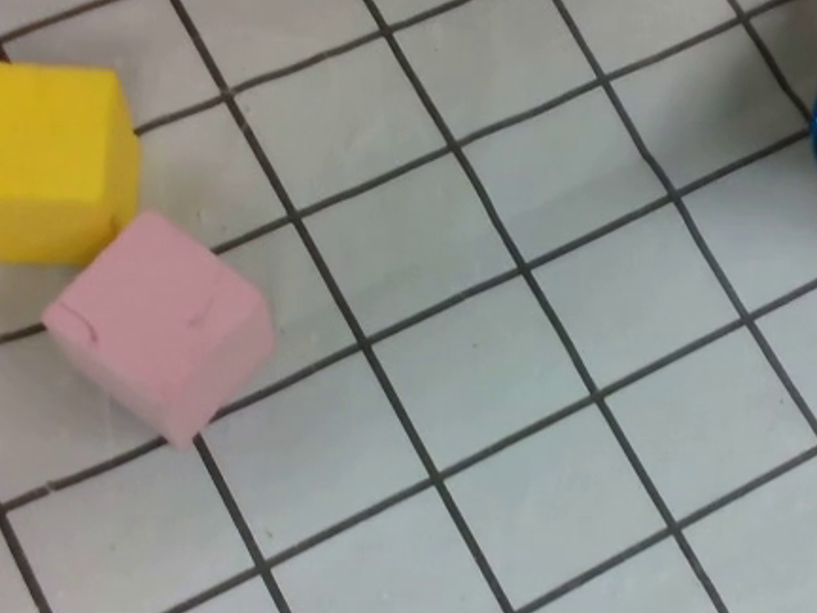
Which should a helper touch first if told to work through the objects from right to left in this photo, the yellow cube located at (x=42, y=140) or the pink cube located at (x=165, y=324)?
the pink cube
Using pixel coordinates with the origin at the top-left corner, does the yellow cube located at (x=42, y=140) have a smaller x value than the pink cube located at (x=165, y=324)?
yes
